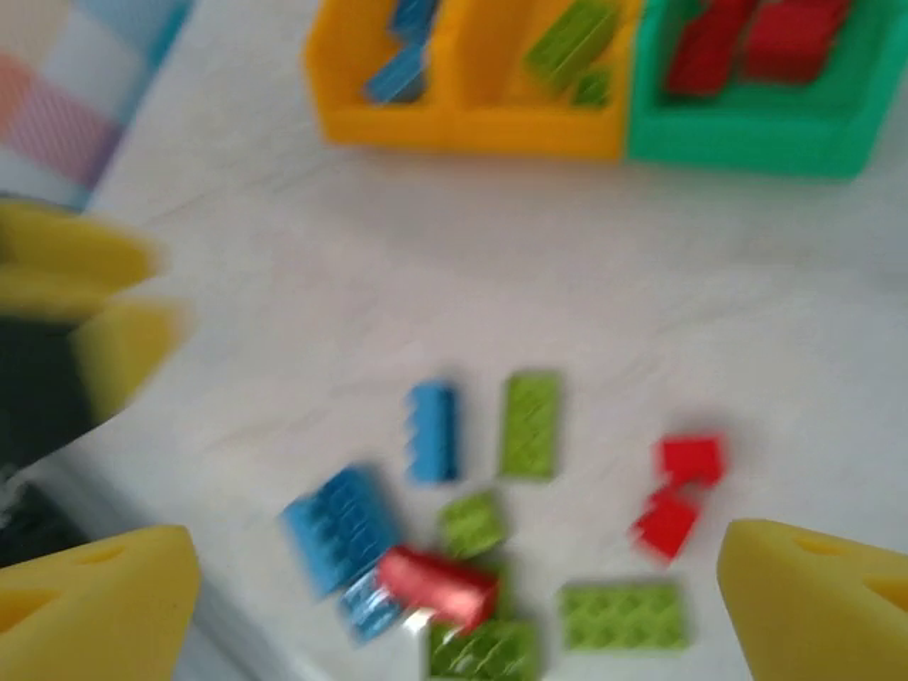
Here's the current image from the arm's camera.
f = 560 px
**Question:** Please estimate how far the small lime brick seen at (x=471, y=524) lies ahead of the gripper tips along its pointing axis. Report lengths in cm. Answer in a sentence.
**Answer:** Along the gripper's pointing direction, the small lime brick seen at (x=471, y=524) lies ahead of the fingertips by 18.1 cm.

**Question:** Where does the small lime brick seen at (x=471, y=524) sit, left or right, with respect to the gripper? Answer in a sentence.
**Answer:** Aligning the TCP with the small lime brick seen at (x=471, y=524) requires a shift to the right.

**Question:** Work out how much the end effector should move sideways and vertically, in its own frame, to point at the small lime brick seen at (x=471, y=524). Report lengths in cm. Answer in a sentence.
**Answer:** To line the gripper up with the small lime brick seen at (x=471, y=524) in its own frame, it should move 1.2 cm right and 17.0 cm down.

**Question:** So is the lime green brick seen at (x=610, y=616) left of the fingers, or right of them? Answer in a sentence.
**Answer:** Relative to the end effector, the lime green brick seen at (x=610, y=616) falls on the right.

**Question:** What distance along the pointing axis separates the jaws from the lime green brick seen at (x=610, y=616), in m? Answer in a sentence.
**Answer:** The axial distance from the jaws to the lime green brick seen at (x=610, y=616) is 0.133 m.

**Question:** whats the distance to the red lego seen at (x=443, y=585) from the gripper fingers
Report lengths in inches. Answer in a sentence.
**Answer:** The distance separating the red lego seen at (x=443, y=585) from the fingertips is 9.0 in.

